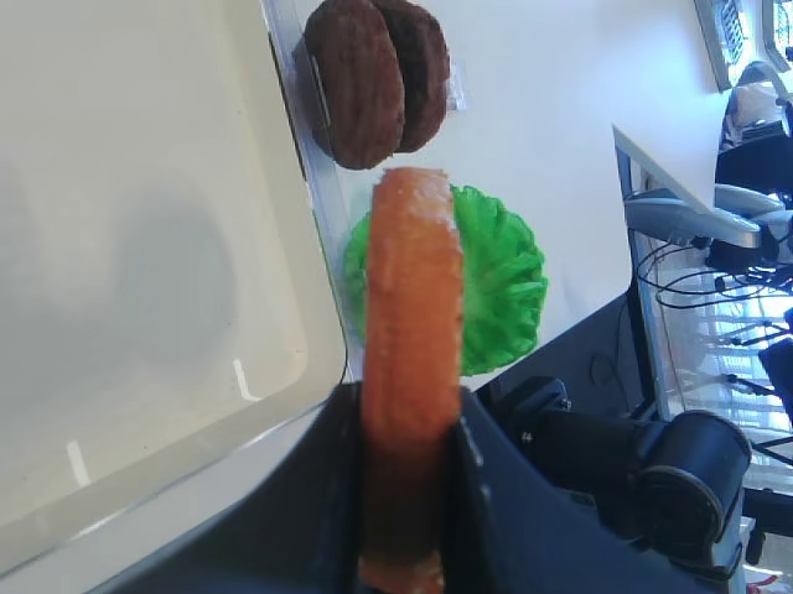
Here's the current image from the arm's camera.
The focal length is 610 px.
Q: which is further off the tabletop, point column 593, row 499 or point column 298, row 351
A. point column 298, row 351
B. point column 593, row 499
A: B.
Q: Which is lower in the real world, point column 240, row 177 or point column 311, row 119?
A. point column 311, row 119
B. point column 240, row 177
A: B.
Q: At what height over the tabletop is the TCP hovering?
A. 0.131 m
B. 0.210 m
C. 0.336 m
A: B.
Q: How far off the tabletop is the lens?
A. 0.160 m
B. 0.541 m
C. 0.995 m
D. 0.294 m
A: D.
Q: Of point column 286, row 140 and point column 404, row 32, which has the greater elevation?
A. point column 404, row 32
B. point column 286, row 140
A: A.
